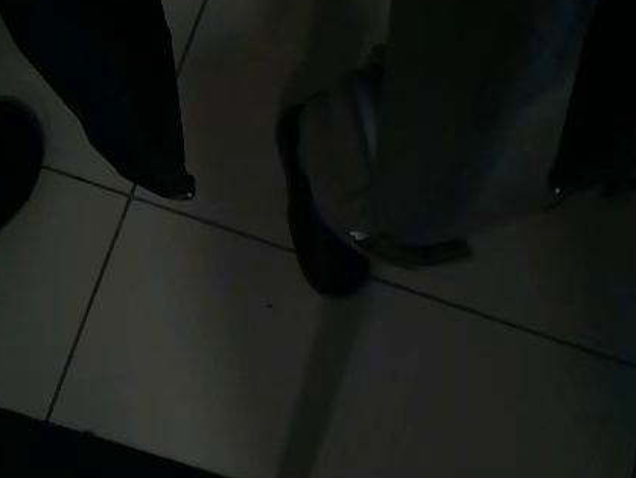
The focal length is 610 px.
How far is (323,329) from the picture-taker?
589 millimetres

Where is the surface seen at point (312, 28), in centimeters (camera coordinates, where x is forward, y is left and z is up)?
(61.1, 0.5, 21.2)

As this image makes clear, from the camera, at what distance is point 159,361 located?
0.574 metres

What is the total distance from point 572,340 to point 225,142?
404mm

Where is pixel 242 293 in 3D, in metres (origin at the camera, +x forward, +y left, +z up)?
(0.586, 0.073, -0.053)

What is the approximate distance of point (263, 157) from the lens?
60.0cm

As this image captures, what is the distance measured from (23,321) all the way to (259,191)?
0.257 m

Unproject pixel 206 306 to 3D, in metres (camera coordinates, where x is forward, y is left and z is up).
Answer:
(0.582, 0.108, -0.066)

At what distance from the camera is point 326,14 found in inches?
24.11

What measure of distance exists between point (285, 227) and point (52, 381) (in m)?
0.265

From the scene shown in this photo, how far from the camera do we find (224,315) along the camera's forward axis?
1.912 ft

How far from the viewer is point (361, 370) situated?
1.928ft

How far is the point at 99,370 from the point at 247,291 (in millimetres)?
159

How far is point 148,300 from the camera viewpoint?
57.9 cm

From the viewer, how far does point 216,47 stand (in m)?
0.606

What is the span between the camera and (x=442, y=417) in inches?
23.23

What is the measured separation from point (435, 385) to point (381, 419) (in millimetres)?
64

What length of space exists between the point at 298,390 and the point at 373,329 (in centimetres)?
9.4
